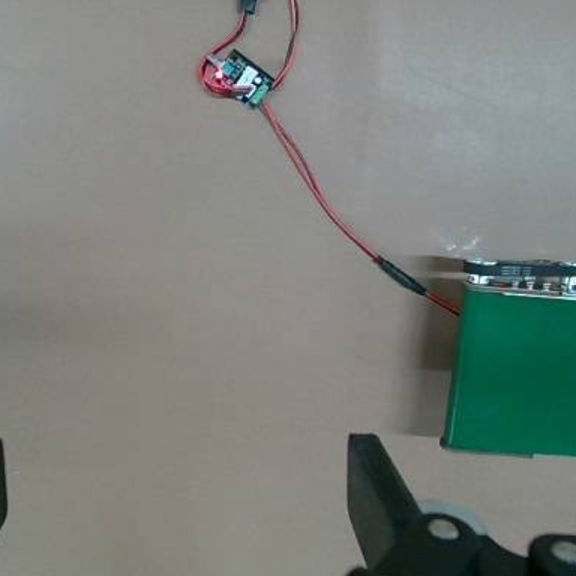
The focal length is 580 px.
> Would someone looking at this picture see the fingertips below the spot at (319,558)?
No.
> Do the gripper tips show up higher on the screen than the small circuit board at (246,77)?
No.
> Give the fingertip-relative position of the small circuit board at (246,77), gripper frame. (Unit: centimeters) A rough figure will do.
To get to the small circuit board at (246,77): 4 cm right, 17 cm up and 40 cm forward.
